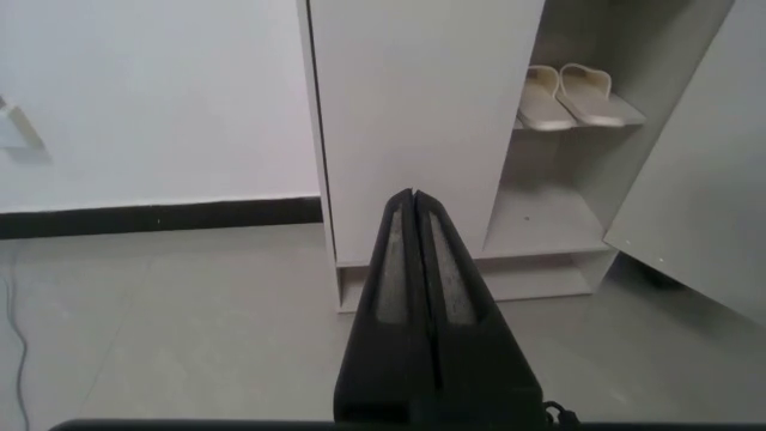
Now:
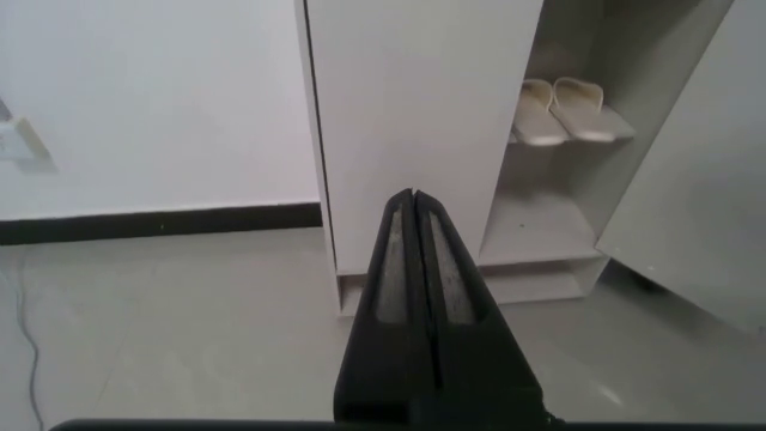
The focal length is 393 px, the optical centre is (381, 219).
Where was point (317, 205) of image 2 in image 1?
[318, 199]
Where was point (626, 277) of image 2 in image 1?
[635, 271]
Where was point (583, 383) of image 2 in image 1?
[592, 381]
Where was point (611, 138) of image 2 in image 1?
[620, 123]
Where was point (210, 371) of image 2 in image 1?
[204, 367]
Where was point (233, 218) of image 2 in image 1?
[231, 212]
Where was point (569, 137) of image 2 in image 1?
[576, 122]
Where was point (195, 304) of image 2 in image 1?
[191, 299]
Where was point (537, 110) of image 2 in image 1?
[543, 97]
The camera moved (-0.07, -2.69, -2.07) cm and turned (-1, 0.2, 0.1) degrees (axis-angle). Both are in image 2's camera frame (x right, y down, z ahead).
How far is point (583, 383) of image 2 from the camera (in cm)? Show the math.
Match in image 1: (592, 381)
Lens distortion: small
With the camera's turn undone = (592, 381) rotated by (1, -0.2, -0.1) degrees = (589, 372)
Disparity in y = 372 - 383 = -11 px
Pixels from centre = 372 - 219 = 153 px
Depth = (focal length * move down - pixels from centre * move ahead) / disparity = (393 * (-2.69) - 153 * (-2.07)) / (-11) = (-1057.17 - (-316.71)) / (-11) = -740.46 / (-11) = 67.3 cm
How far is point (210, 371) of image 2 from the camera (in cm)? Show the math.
Match in image 1: (204, 367)
Lens distortion: small
With the camera's turn undone = (204, 367) rotated by (1, -0.2, -0.1) degrees = (204, 360)
Disparity in y = 360 - 371 = -11 px
Pixels from centre = 360 - 219 = 141 px
Depth = (focal length * move down - pixels from centre * move ahead) / disparity = (393 * (-2.69) - 141 * (-2.07)) / (-11) = (-1057.17 - (-291.87)) / (-11) = -765.3 / (-11) = 69.6 cm
